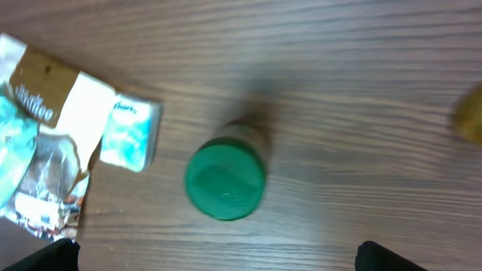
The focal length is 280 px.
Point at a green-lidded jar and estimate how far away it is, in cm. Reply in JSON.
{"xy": [225, 176], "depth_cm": 21.8}
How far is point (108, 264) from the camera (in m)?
0.382
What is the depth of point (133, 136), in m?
0.286
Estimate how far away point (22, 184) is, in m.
0.312
